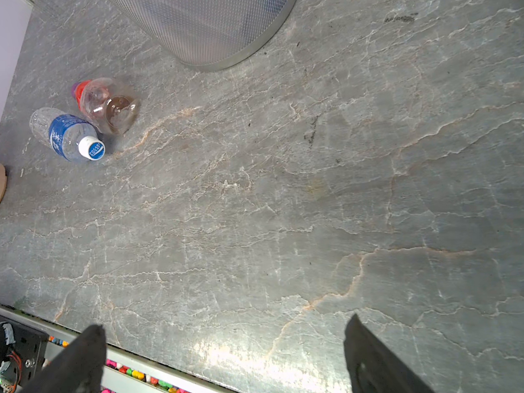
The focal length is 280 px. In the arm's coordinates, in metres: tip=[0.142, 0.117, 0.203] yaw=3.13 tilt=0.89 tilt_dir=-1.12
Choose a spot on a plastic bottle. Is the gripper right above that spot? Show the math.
Plastic bottle: pixel (60, 129)
Going straight down, the gripper lands at: (324, 298)
Gap right in the image ≈ -0.349 m
Gap up in the image ≈ 0.216 m
Image right, in the arm's axes = (cos(yaw), sin(yaw)) = (cos(3.13), sin(3.13)) = (-1.000, 0.012)
Image up, in the arm's axes = (-sin(yaw), cos(yaw)) = (-0.012, -1.000)
Move = gap right * image right + gap up * image up = -0.349 * (-1.000, 0.012) + 0.216 * (-0.012, -1.000) = (0.346, -0.220) m
New position = tip + move = (0.142, 0.117) + (0.346, -0.220) = (0.488, -0.103) m
Length of the move = sqrt(0.346^2 + (-0.220)^2) = 0.410 m
Lined up (within 0.02 m)? 0.410 >= 0.02, so no
